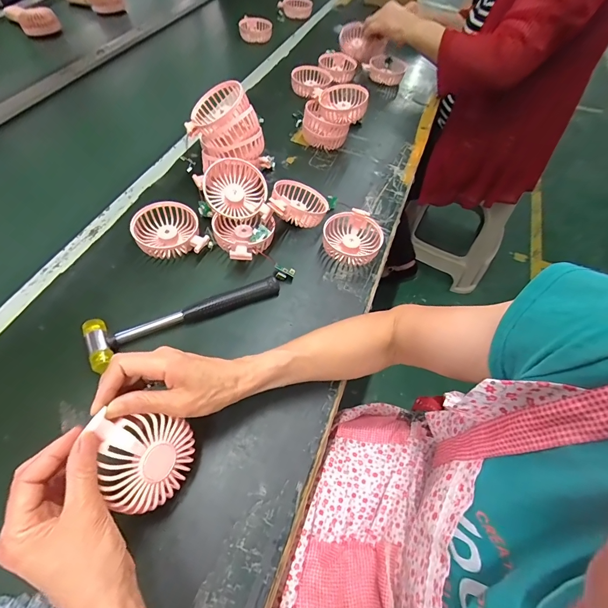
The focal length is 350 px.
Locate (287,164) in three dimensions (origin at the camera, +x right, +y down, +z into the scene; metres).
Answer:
(-0.031, -0.255, 0.644)

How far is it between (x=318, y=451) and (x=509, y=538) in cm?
19.2

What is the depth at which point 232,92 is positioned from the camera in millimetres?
536

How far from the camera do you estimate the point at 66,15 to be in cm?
103.8

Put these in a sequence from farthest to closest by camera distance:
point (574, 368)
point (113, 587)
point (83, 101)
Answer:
1. point (83, 101)
2. point (113, 587)
3. point (574, 368)

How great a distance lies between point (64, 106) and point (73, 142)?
0.094 meters

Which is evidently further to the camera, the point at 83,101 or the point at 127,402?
the point at 83,101

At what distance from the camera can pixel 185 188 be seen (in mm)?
559

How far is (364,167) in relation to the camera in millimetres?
666

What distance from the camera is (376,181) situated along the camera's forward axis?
2.102 ft

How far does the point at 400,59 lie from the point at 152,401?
3.194ft

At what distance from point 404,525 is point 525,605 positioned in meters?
0.203

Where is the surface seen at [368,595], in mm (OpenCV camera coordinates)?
(70, 312, 377)

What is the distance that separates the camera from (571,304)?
22.5cm

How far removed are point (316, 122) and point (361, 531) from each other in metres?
0.648

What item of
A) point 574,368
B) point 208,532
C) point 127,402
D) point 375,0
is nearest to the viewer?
point 574,368

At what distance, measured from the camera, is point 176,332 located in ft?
1.416

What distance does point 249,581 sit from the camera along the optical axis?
315mm

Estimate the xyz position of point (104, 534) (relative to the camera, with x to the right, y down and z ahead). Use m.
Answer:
(-0.140, 0.162, 0.247)

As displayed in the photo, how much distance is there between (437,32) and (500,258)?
94.0cm

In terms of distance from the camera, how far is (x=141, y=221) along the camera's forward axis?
0.508 m

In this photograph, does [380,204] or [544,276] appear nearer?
[544,276]

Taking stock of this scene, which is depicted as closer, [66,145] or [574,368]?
[574,368]
